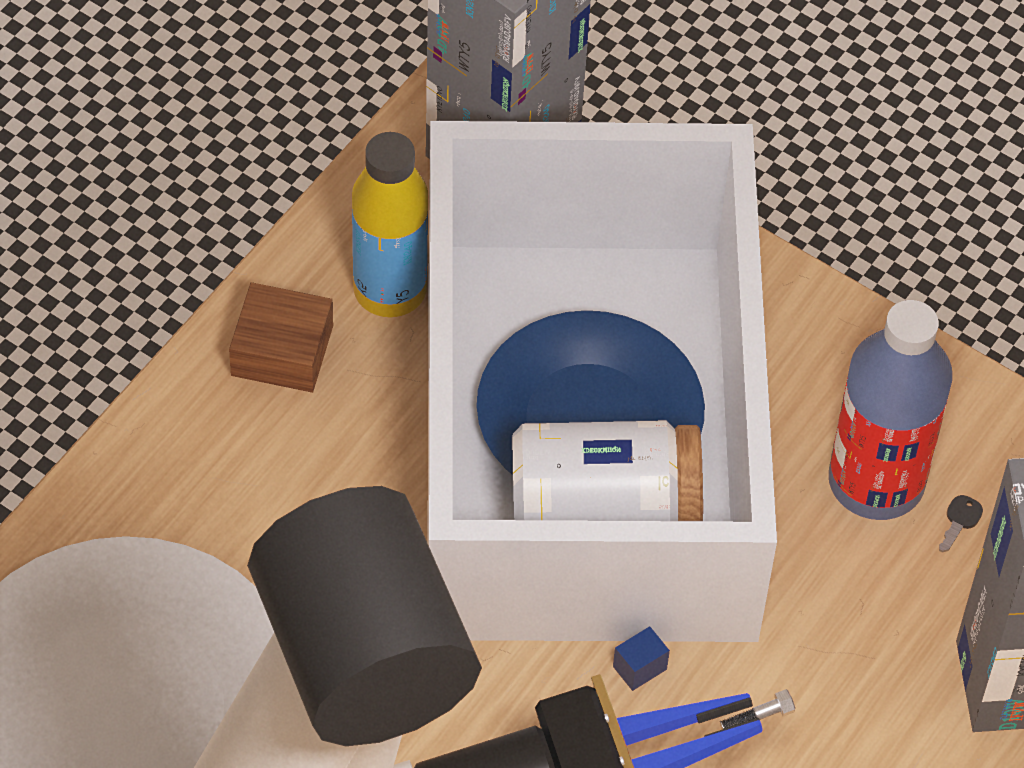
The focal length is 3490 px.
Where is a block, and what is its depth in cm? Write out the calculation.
Location: (281, 337)
Endpoints: (271, 383), (290, 290)
Size in pixels = √((290 - 271)² + (383 - 290)²) = 95 px
Actual size ≈ 6.0 cm
Depth = focal length · actual size / size in pixels = 3490 · 6.0 / 95 = 220.4 cm
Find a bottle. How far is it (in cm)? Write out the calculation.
Location: (390, 228)
Endpoints: (352, 224), (427, 224)
Size in pixels = 427 - 352 = 75 px
Actual size ≈ 4.6 cm
Depth = focal length · actual size / size in pixels = 3490 · 4.6 / 75 = 214.1 cm
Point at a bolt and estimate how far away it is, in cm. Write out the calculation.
Location: (763, 710)
Endpoints: (721, 726), (792, 699)
Size in pixels = √((792 - 721)² + (726 - 699)²) = 76 px
Actual size ≈ 4.2 cm
Depth = focal length · actual size / size in pixels = 3490 · 4.2 / 76 = 192.9 cm
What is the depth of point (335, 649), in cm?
162.7
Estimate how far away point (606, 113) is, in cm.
342.6
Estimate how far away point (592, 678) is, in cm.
197.4
